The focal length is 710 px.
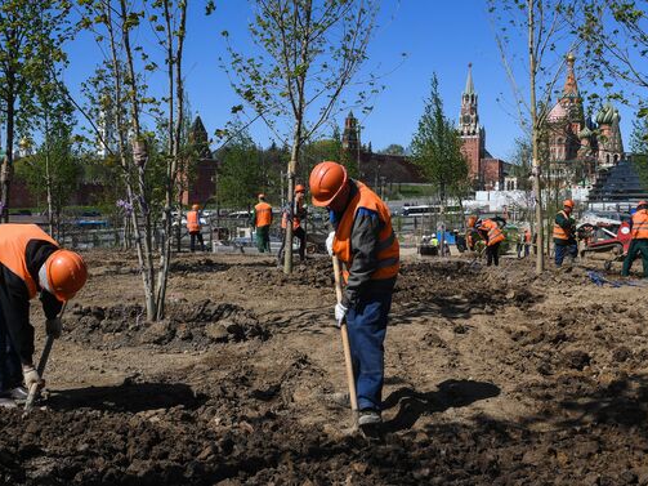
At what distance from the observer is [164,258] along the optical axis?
284 inches

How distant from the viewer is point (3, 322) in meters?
4.76

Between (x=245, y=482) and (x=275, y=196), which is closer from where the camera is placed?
(x=245, y=482)

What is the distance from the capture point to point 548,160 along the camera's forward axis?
20.6 meters

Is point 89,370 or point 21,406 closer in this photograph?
point 21,406

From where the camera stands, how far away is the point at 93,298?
9300 mm

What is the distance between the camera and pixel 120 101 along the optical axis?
714 centimetres

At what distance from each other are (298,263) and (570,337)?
22.3 ft

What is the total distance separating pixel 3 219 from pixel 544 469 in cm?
1064

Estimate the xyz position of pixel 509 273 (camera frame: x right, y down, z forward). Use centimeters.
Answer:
(326, 54, 1253)

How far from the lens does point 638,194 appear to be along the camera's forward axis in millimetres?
64514

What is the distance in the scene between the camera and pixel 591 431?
446 centimetres

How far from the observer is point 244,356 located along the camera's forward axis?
642cm

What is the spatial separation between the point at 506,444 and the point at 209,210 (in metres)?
48.9

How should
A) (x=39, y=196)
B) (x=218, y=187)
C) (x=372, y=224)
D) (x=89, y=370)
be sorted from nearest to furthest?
(x=372, y=224)
(x=89, y=370)
(x=39, y=196)
(x=218, y=187)

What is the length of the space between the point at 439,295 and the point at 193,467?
6.47 meters

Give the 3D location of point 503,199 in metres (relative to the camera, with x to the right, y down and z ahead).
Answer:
(20.04, -4.90, 79.79)

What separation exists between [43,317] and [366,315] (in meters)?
5.02

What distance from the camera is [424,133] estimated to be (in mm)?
32016

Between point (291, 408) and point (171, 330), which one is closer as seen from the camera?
point (291, 408)

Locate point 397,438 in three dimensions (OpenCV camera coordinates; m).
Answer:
(0.45, 1.19, 4.32)

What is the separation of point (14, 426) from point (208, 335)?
2.68 meters

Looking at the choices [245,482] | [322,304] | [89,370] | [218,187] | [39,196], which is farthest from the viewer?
[218,187]
